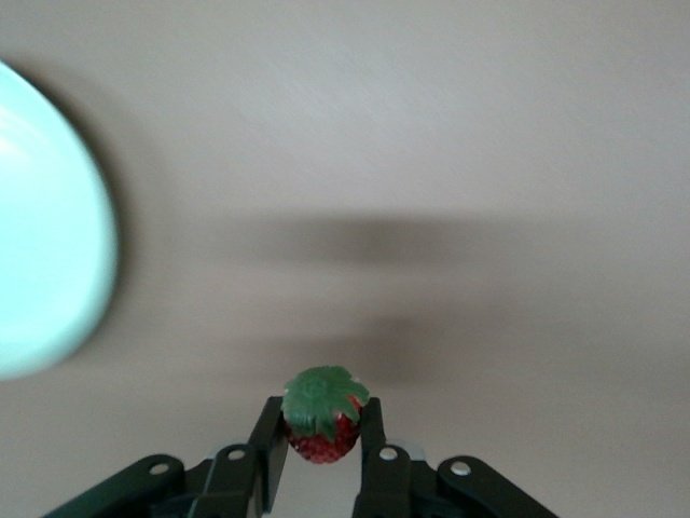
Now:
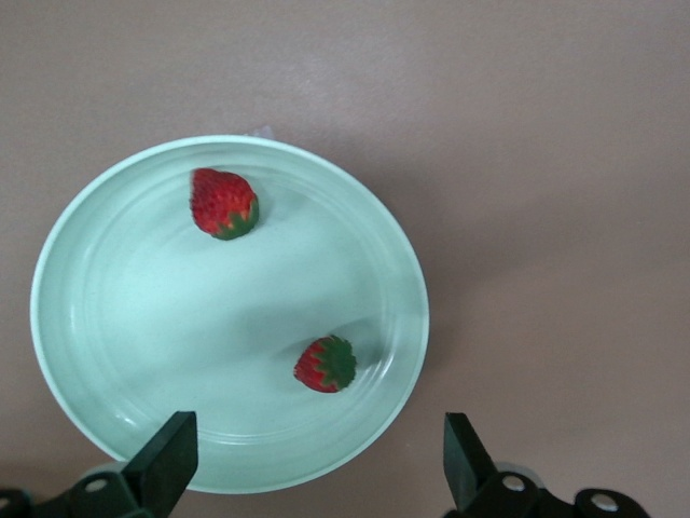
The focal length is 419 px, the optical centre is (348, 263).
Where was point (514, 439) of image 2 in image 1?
[197, 429]
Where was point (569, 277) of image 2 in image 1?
[277, 297]
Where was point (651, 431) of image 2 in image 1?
[331, 479]
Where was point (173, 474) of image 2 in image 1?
on the gripper
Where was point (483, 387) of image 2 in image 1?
[177, 367]
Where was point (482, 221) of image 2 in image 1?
[205, 212]
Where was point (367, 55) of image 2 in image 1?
[133, 29]
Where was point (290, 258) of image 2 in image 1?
[25, 177]
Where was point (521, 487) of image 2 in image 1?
on the gripper
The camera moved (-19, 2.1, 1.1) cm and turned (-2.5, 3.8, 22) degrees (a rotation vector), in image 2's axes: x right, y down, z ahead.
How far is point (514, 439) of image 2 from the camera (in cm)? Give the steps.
Match in image 1: (197, 429)
Lens distortion: small
With the camera's turn undone = (197, 429) rotated by (2.5, -3.8, -22) degrees = (239, 461)
Shift in x = 239 − 514 = -275 px
Pixels from centre = 239 − 348 = -109 px
Depth = (focal length × move right − pixels from centre × move ahead) ÷ shift = (419 × (-19) − (-109) × 1.1) ÷ (-275) = (-7961 − (-119.9)) ÷ (-275) = -7841.1 ÷ (-275) = 28.5 cm
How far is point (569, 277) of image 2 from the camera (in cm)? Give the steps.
Match in image 1: (277, 297)
Lens distortion: small
With the camera's turn undone = (277, 297) rotated by (2.5, -3.8, -22) degrees = (264, 309)
Shift in x = 264 − 569 = -305 px
Pixels from centre = 264 − 348 = -84 px
Depth = (focal length × move right − pixels from centre × move ahead) ÷ shift = (419 × (-19) − (-84) × 1.1) ÷ (-305) = (-7961 − (-92.4)) ÷ (-305) = -7868.6 ÷ (-305) = 25.8 cm
